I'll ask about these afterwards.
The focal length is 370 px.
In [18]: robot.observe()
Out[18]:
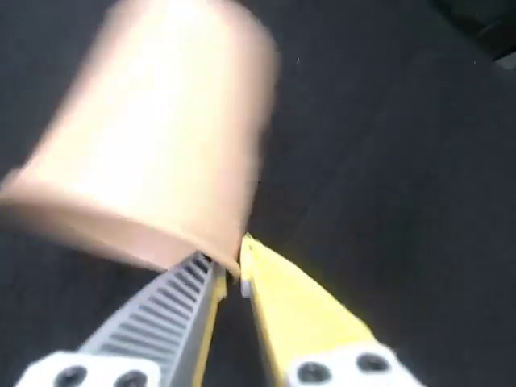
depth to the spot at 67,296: 0.15 m
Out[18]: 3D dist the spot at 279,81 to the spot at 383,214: 0.09 m
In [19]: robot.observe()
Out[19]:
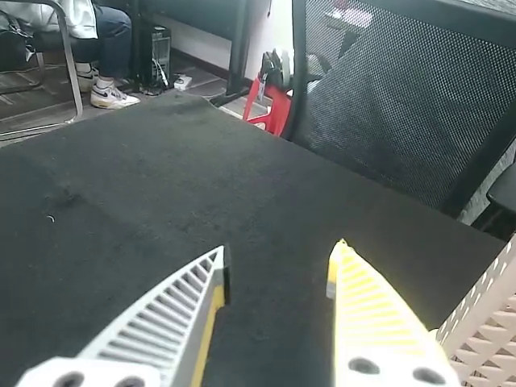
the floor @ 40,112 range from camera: 1.67 m
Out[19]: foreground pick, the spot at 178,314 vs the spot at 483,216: the spot at 178,314
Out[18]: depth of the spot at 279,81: 0.19 m
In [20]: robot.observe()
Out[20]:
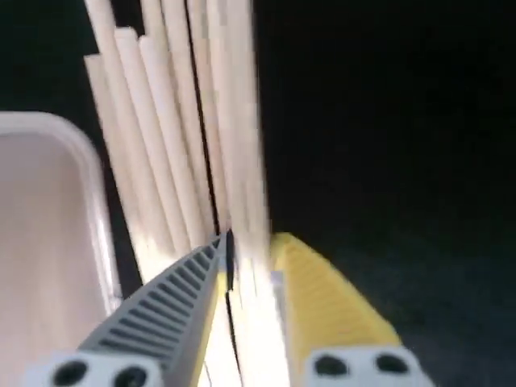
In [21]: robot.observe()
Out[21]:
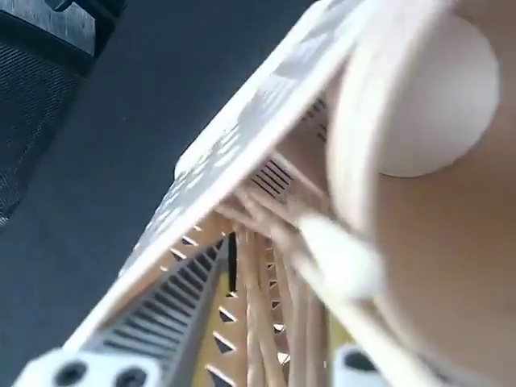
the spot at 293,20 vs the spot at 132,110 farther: the spot at 132,110
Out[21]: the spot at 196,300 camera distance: 0.10 m
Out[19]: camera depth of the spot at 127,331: 0.09 m
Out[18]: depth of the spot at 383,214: 0.19 m
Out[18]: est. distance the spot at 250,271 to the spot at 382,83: 0.14 m
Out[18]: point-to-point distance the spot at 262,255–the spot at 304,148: 0.08 m
